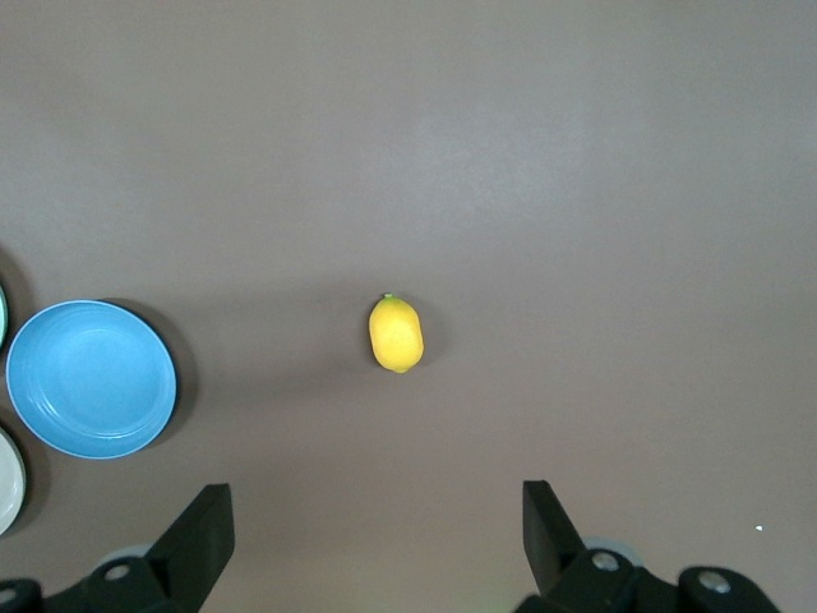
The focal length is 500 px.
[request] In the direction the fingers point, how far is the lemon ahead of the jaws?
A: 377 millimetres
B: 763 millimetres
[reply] A
